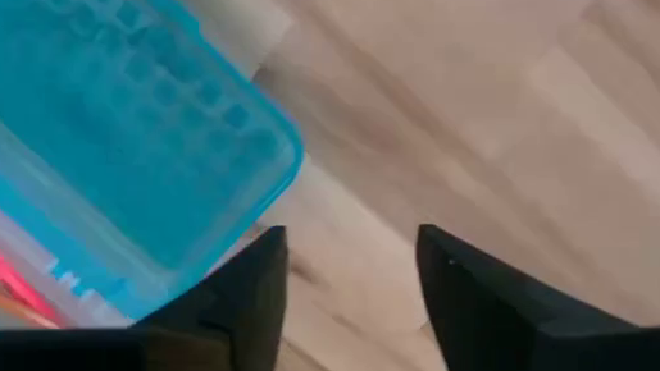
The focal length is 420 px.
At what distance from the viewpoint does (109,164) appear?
0.216 meters

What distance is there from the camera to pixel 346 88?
186mm

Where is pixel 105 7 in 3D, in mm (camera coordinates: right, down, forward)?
(-106, -85, 190)

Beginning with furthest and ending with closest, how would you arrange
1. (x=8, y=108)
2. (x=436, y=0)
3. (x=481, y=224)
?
(x=8, y=108) > (x=481, y=224) > (x=436, y=0)

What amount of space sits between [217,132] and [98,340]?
173mm

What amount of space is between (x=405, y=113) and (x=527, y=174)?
60 mm

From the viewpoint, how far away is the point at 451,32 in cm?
17.1

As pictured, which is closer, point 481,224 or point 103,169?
point 481,224

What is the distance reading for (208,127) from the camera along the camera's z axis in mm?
200

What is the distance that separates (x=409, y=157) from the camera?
19.1 centimetres

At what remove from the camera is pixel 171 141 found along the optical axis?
205 millimetres

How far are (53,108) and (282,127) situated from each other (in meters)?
0.125

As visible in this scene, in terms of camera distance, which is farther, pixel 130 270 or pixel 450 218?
pixel 130 270

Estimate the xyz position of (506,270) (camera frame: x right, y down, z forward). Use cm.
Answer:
(3.3, 1.6, 7.9)

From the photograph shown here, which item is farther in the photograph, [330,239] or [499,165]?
[330,239]

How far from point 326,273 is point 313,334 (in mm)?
39

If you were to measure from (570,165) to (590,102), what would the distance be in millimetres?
27

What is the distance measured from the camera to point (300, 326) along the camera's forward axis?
0.230 m

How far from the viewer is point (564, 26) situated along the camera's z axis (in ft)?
0.537

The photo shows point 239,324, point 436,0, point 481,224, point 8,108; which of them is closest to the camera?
point 239,324

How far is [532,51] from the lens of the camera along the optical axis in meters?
0.169

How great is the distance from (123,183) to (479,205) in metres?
0.181

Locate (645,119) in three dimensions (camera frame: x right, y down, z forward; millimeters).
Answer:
(128, -27, 170)
